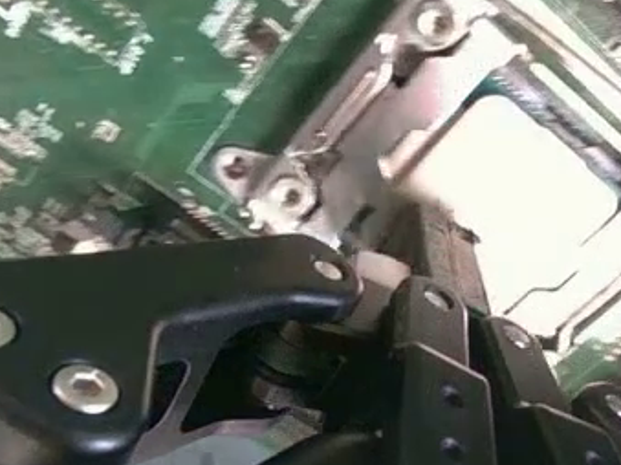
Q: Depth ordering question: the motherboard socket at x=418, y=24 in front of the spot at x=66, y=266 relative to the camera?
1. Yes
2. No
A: 2
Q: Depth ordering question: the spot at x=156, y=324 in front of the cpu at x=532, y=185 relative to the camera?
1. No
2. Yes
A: 2
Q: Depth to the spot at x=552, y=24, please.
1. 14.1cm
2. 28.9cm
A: 1
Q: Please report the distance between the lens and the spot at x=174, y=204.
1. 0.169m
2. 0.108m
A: 1
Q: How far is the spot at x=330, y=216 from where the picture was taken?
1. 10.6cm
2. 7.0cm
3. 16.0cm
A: 3
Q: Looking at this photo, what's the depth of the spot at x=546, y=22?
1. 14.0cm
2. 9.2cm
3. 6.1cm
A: 1
